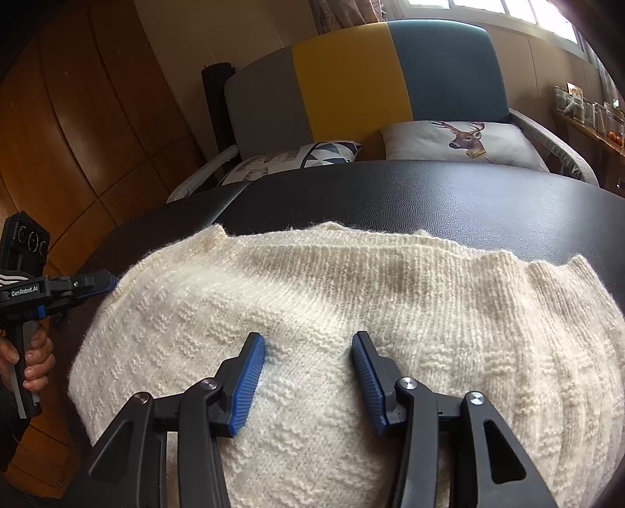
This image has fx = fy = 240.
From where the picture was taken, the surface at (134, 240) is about 498 mm away.
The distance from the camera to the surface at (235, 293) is 160 mm.
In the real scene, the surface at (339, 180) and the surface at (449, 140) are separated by 434 mm, point to point.
